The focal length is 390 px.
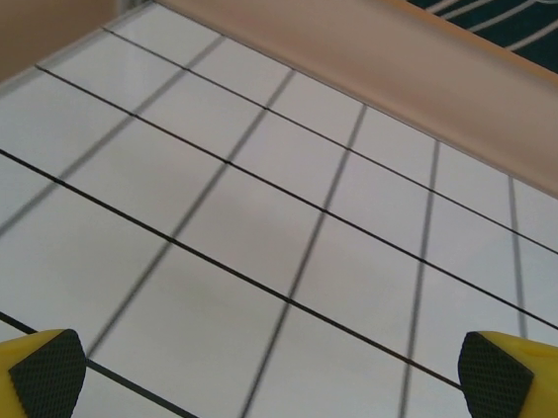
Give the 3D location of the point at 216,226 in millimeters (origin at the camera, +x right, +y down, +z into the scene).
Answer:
(-50, 14, 313)

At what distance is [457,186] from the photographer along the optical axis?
0.444 meters

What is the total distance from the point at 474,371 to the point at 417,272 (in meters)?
0.271

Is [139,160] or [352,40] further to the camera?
[352,40]

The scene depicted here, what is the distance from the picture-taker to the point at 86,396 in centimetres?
21.6

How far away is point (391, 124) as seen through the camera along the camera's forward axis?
1.581 feet

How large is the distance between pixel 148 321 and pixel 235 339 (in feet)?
0.192

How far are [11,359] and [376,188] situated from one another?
364mm

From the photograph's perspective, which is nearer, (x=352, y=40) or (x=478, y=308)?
(x=478, y=308)

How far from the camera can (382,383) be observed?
0.275 m

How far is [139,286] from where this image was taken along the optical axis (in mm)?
264

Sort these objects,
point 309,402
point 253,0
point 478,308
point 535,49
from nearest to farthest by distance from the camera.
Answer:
point 309,402
point 478,308
point 535,49
point 253,0

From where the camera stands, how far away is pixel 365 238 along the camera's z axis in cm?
35.4

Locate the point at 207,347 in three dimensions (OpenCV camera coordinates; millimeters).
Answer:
(-47, 90, 254)

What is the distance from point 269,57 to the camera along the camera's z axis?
0.496 meters

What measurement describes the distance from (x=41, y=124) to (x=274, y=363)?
0.272 meters

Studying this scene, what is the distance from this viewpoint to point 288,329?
0.913ft

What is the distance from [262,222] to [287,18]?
299 mm

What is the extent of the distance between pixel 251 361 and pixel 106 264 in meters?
0.119

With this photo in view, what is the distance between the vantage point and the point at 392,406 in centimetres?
26.7

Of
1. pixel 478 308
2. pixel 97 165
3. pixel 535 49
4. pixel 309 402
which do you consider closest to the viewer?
pixel 309 402

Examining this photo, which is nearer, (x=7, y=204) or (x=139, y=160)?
(x=7, y=204)

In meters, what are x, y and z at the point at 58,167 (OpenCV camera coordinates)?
(-0.174, -0.033, 0.302)
